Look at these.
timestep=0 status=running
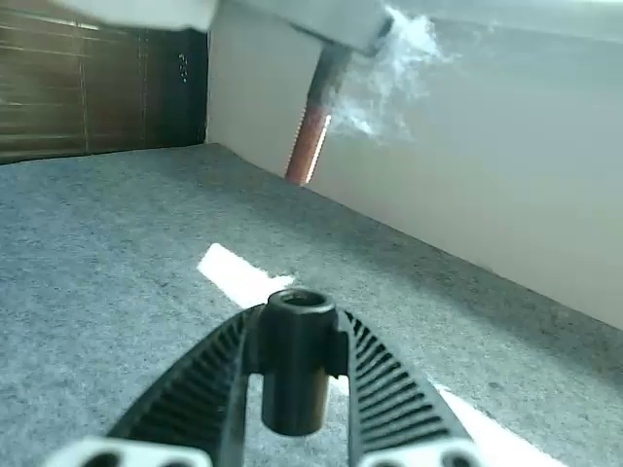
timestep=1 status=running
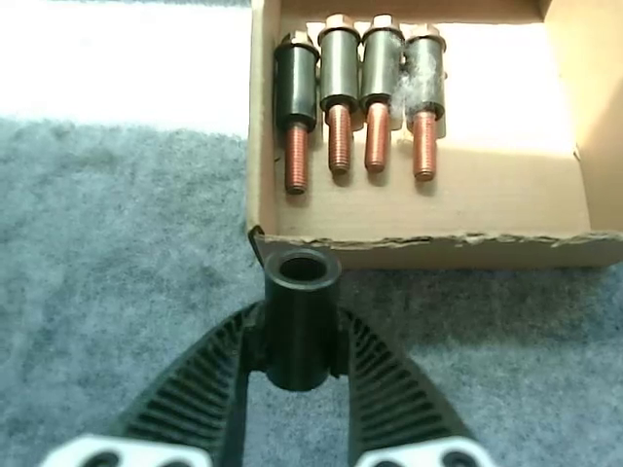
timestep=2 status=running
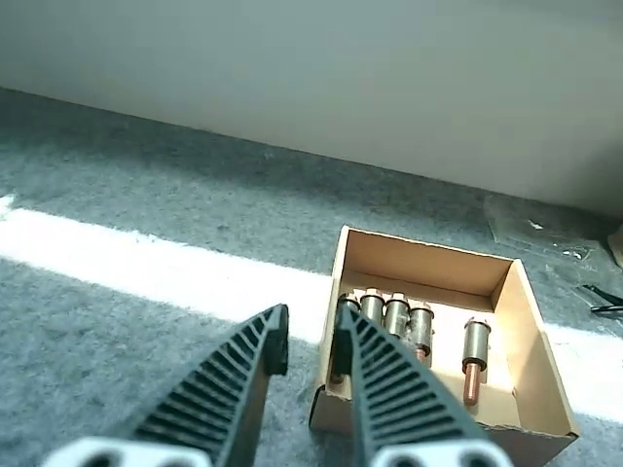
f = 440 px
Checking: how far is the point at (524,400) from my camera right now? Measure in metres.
0.307 m.
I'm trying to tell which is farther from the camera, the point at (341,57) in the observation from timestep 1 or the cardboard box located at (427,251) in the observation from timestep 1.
The point at (341,57) in the observation from timestep 1.
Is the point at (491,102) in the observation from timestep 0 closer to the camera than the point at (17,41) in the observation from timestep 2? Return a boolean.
True
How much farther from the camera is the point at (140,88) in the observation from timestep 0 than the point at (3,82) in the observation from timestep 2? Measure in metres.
0.108 m.
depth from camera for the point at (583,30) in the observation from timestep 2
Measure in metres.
0.416 m.
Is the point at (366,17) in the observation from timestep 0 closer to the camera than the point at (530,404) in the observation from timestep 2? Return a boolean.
True
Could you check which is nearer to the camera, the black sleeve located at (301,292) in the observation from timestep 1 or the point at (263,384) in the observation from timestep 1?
The black sleeve located at (301,292) in the observation from timestep 1.
